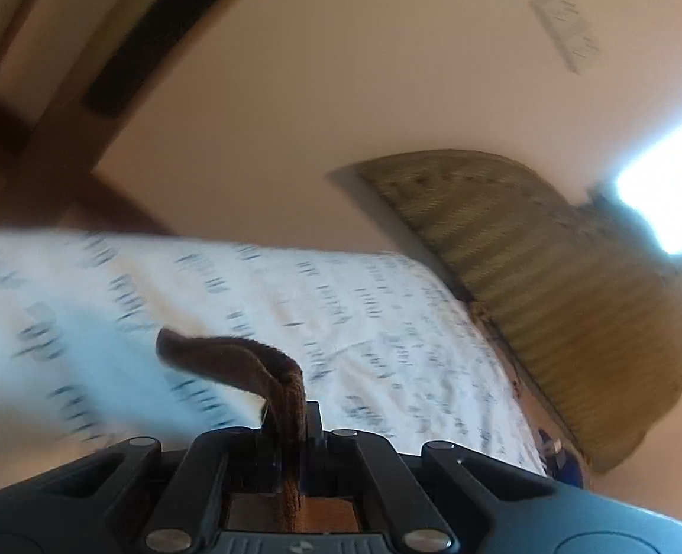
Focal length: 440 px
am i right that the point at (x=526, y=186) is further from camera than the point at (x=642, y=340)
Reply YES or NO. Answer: NO.
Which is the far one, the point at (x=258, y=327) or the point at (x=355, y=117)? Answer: The point at (x=355, y=117).
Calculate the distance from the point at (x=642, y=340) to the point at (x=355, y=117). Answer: 113.7 centimetres.
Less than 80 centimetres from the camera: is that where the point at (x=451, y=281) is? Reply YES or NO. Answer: NO.
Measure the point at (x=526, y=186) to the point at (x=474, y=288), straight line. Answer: 27.5 centimetres.
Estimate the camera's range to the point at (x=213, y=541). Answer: 5.6 centimetres.
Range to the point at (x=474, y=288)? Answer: 101.0 centimetres.
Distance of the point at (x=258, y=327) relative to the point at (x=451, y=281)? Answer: 76.8 centimetres.
